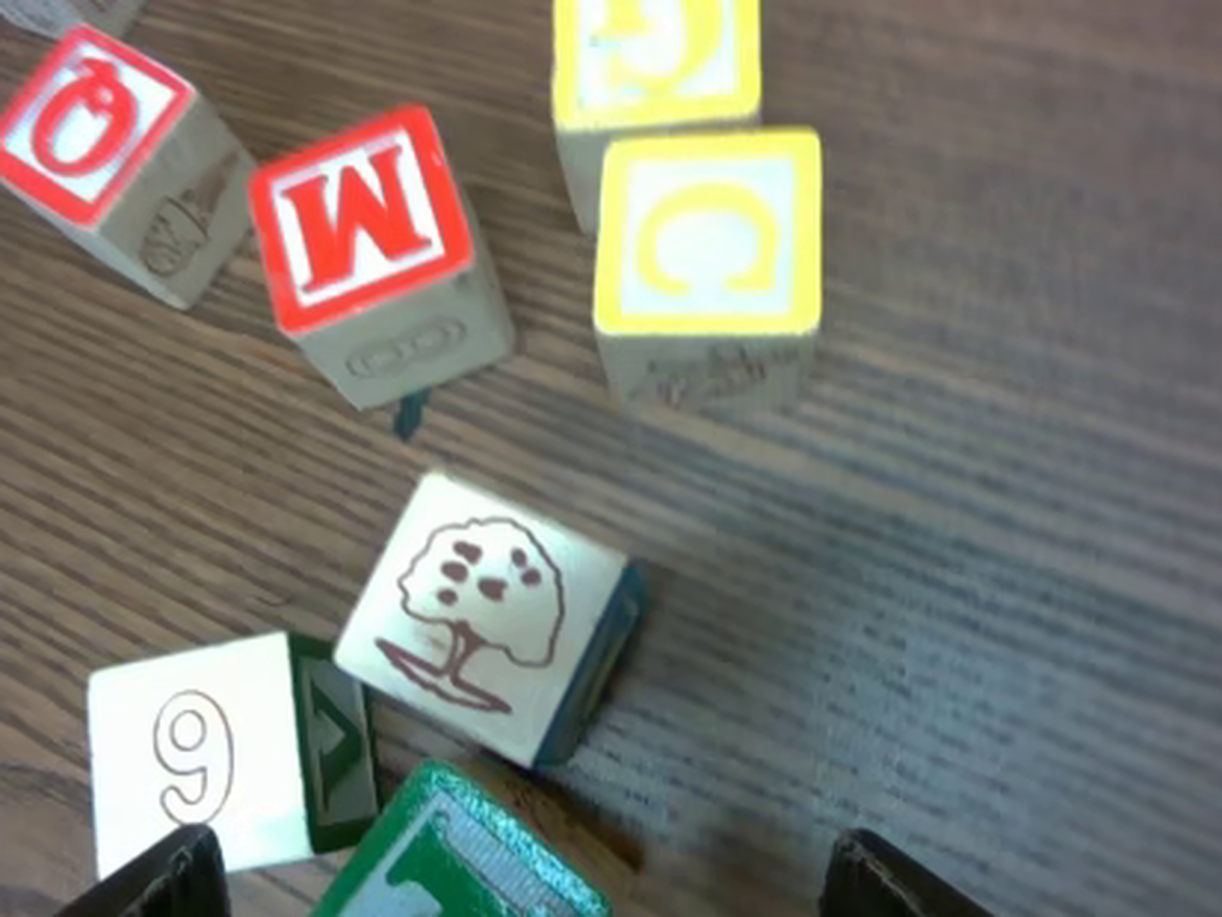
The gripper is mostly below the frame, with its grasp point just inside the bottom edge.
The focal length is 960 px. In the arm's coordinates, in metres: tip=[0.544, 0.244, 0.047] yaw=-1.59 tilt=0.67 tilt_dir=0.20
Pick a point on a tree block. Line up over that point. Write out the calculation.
Tree block: pixel (504, 601)
Spot straight below the gripper: (547, 856)
Offset right in the image ≈ -0.006 m
Offset up in the image ≈ 0.031 m
Image right, in the arm's axes = (cos(yaw), sin(yaw)) = (cos(-1.59), sin(-1.59)) = (-0.019, -1.000)
Image up, in the arm's axes = (-sin(yaw), cos(yaw)) = (1.000, -0.019)
Move = offset right * image right + offset up * image up = -0.006 * (-0.019, -1.000) + 0.031 * (1.000, -0.019) = (0.031, 0.005) m
Goal = tip + move = (0.544, 0.244) + (0.031, 0.005) = (0.575, 0.249) m
Distance to move = sqrt(0.031^2 + 0.005^2) = 0.031 m
Already lined up (within 0.02 m)? 0.031 >= 0.02, so no
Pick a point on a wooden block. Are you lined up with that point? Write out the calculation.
Wooden block: pixel (226, 726)
Spot straight below the gripper: (547, 856)
Offset right in the image ≈ -0.043 m
Offset up in the image ≈ 0.015 m
Image right, in the arm's axes = (cos(yaw), sin(yaw)) = (cos(-1.59), sin(-1.59)) = (-0.019, -1.000)
Image up, in the arm's axes = (-sin(yaw), cos(yaw)) = (1.000, -0.019)
Move = offset right * image right + offset up * image up = -0.043 * (-0.019, -1.000) + 0.015 * (1.000, -0.019) = (0.016, 0.043) m
Goal = tip + move = (0.544, 0.244) + (0.016, 0.043) = (0.560, 0.287) m
Distance to move = sqrt(0.016^2 + 0.043^2) = 0.046 m
Lined up (within 0.02 m)? 0.046 >= 0.02, so no
